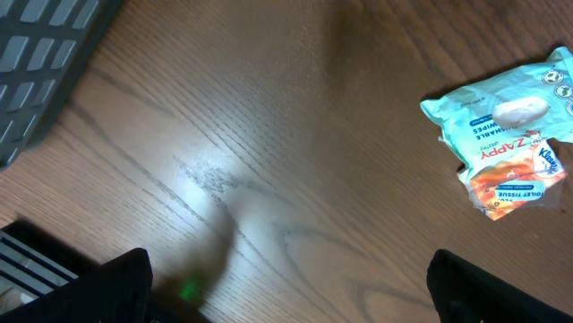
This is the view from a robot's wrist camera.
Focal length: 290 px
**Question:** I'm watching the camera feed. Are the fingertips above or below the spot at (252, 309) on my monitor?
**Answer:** Above.

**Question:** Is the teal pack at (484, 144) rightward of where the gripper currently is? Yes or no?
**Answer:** Yes.

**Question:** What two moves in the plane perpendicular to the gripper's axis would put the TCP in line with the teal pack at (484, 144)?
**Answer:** Right 6.5 inches; down 0.8 inches.

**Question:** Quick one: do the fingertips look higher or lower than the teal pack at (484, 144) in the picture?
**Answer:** Lower.

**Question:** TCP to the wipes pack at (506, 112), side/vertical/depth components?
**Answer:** Right 7.2 inches; up 0.1 inches; forward 6.5 inches.

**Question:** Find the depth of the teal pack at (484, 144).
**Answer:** ~9.5 inches.

